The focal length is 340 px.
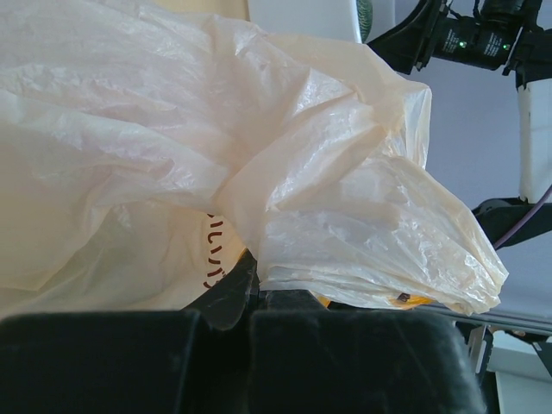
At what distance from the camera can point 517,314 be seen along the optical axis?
2.455ft

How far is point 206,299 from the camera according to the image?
3.34 inches

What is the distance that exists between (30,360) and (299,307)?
0.055m

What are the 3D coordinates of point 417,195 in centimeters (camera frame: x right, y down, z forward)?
(6.9, -0.5, 15.5)

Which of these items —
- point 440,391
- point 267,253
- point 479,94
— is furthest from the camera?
point 479,94

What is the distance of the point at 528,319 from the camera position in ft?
2.414

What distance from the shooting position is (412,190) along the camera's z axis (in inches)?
6.14

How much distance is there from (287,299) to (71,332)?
5.8 cm

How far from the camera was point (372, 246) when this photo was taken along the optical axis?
13.5 centimetres

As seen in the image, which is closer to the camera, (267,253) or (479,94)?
(267,253)

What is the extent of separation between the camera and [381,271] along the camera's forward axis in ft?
0.438

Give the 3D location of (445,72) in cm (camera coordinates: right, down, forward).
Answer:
(35.4, -27.2, 66.5)

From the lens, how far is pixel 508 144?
680mm

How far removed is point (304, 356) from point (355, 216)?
11.6 centimetres

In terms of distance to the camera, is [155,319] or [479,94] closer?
[155,319]

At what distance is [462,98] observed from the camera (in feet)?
2.221

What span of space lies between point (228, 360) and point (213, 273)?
11.6 cm

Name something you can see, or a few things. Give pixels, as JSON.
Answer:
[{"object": "bag film", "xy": [259, 147]}]
